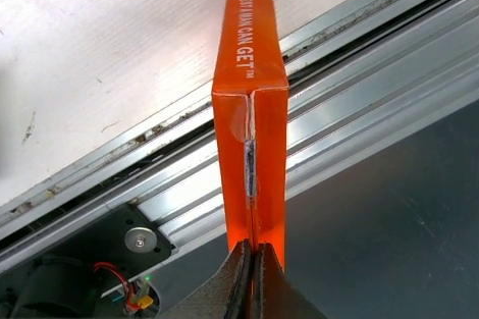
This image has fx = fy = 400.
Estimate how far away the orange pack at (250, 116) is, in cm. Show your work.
True size: about 2.3 cm
Edge pixels: (215, 116), (287, 118)
Size in the image = sqrt((287 - 215)^2 + (118 - 116)^2) = 72 px
Distance = focal length * true size / size in the image = 400 * 2.3 / 72 = 12.8 cm
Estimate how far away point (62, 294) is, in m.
0.329
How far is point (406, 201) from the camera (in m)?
0.400
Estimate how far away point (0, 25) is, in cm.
26.5
